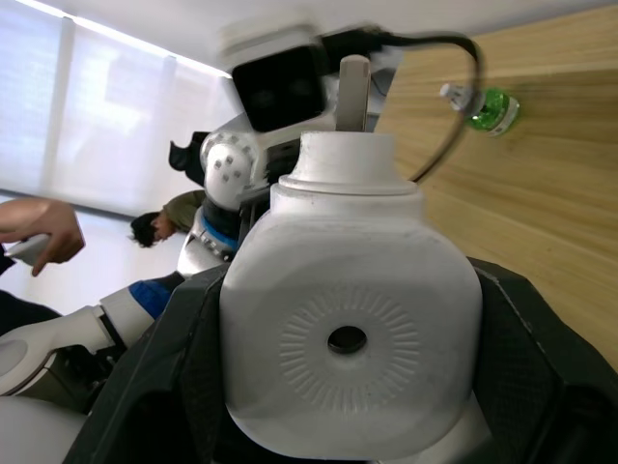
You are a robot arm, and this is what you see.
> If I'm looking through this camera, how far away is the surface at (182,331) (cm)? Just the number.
6.9
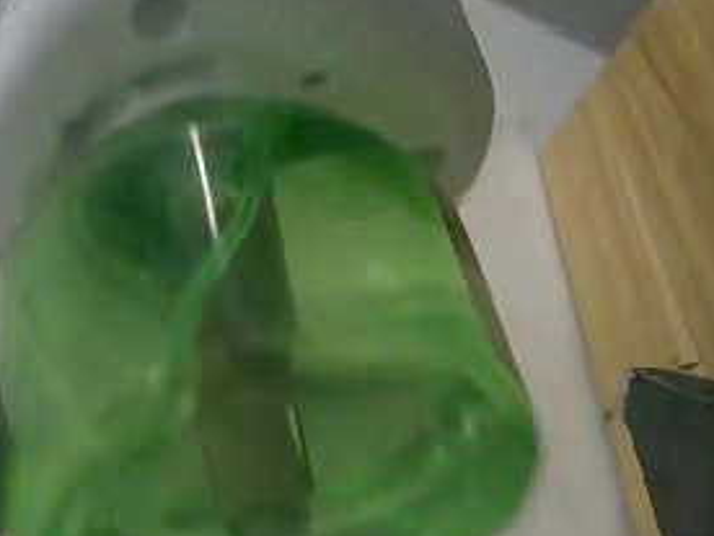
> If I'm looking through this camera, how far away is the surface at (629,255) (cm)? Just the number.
55.1
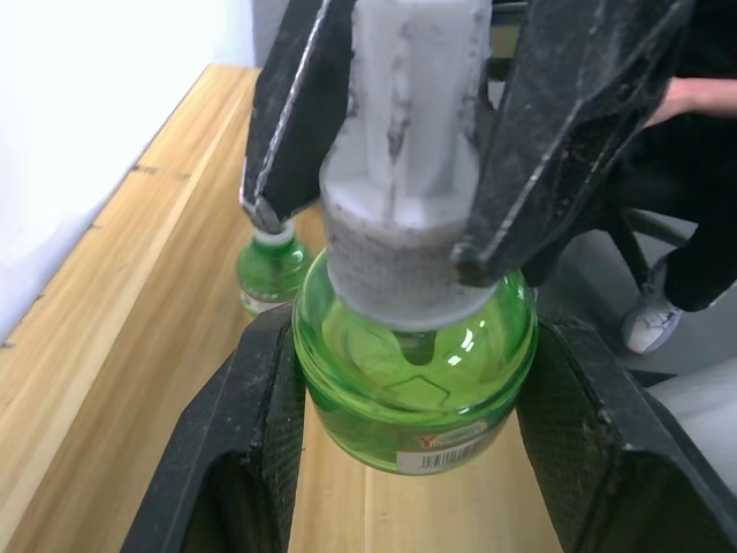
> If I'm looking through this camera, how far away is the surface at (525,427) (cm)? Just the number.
8.4
